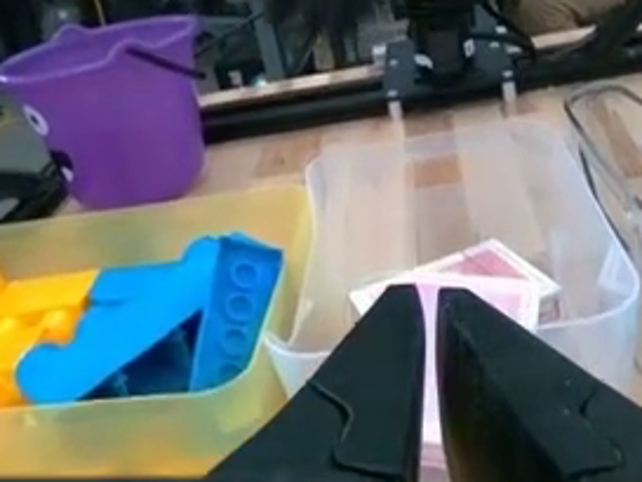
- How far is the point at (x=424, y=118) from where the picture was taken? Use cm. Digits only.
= 70.0
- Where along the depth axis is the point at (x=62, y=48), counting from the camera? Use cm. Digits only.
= 67.8
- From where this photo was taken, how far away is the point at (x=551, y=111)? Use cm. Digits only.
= 64.6
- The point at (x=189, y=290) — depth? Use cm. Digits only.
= 37.0
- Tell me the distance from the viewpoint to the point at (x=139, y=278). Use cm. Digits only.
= 45.7
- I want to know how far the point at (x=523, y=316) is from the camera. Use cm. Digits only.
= 33.9
